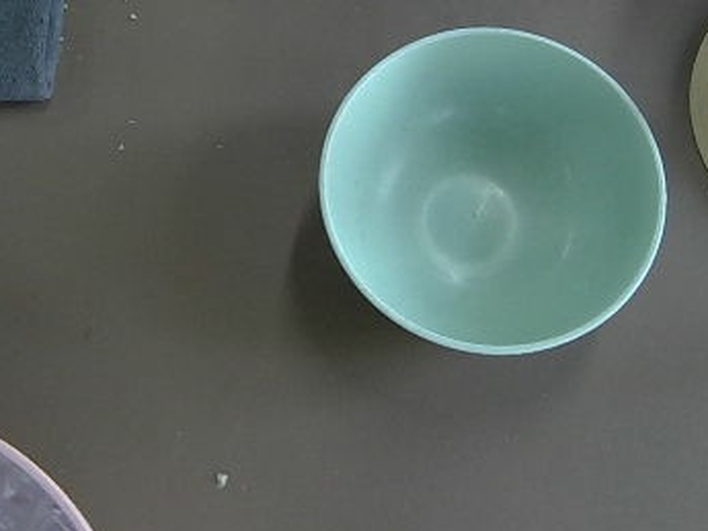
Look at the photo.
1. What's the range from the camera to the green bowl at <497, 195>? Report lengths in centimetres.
Approx. 41.9 cm.
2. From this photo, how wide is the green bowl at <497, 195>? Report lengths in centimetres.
Approx. 13.3 cm.
